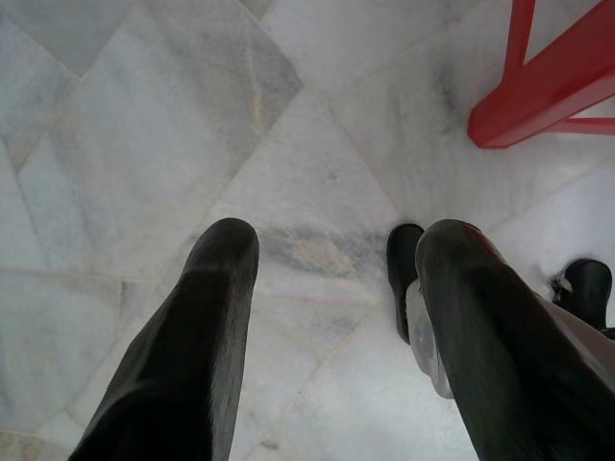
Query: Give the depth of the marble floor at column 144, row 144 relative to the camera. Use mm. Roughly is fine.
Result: About 685 mm from the camera.
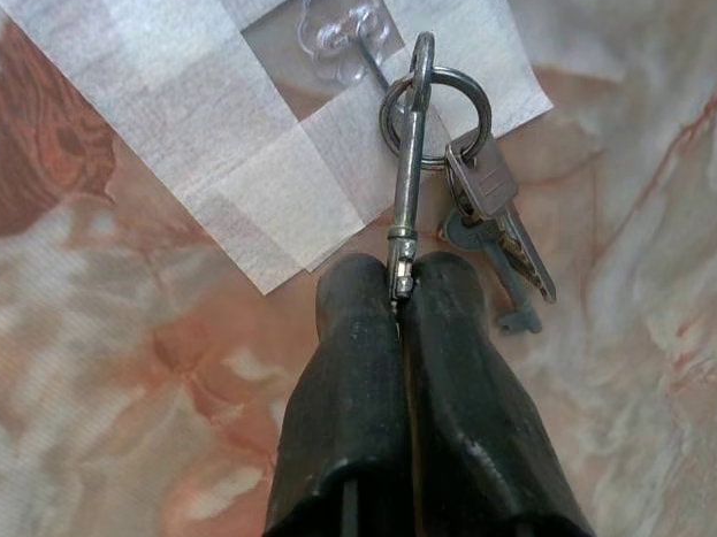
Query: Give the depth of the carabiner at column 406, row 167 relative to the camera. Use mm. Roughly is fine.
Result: About 114 mm from the camera.
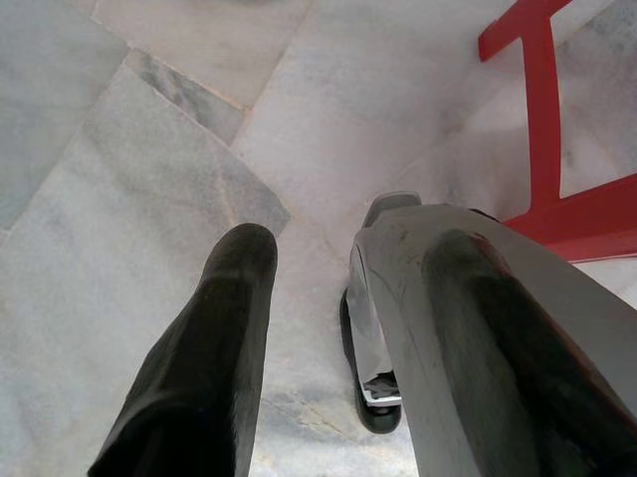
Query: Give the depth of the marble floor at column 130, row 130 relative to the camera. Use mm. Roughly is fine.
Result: About 577 mm from the camera.
